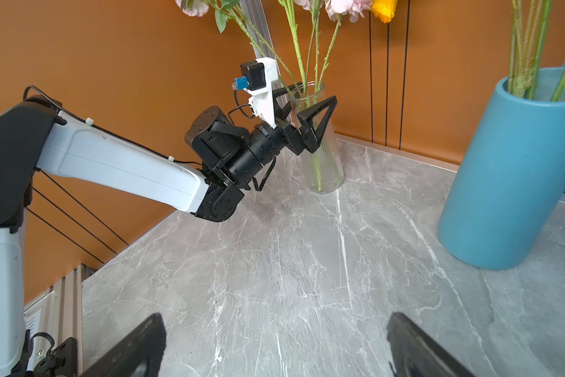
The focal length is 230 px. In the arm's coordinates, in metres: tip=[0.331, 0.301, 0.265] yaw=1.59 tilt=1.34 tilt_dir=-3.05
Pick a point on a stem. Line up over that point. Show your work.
Stem: pixel (532, 88)
Going straight down, the gripper lands: below the picture
Error right in the picture ≈ 0.243 m
Error up in the picture ≈ 0.178 m
Picture right, in the arm's axes = (cos(yaw), sin(yaw)) = (cos(1.59), sin(1.59)) = (-0.019, 1.000)
Picture up, in the arm's axes = (-sin(yaw), cos(yaw)) = (-1.000, -0.019)
Move = error right · picture right + error up · picture up = 0.243 · (-0.019, 1.000) + 0.178 · (-1.000, -0.019) = (-0.183, 0.240) m
Goal = tip + move = (0.331, 0.301) + (-0.183, 0.240) = (0.148, 0.541) m
Distance to move = √((-0.183)² + 0.240²) = 0.302 m
Lined up before the move (within 0.02 m)? 0.302 ≥ 0.02, so no
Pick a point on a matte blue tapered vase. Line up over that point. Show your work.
Matte blue tapered vase: pixel (532, 137)
Going straight down, the gripper lands: below the picture
Error right in the picture ≈ 0.220 m
Error up in the picture ≈ 0.138 m
Picture right, in the arm's axes = (cos(yaw), sin(yaw)) = (cos(1.59), sin(1.59)) = (-0.019, 1.000)
Picture up, in the arm's axes = (-sin(yaw), cos(yaw)) = (-1.000, -0.019)
Move = error right · picture right + error up · picture up = 0.220 · (-0.019, 1.000) + 0.138 · (-1.000, -0.019) = (-0.142, 0.217) m
Goal = tip + move = (0.331, 0.301) + (-0.142, 0.217) = (0.189, 0.518) m
Distance to move = √((-0.142)² + 0.217²) = 0.259 m
Lined up before the move (within 0.02 m)? 0.259 ≥ 0.02, so no
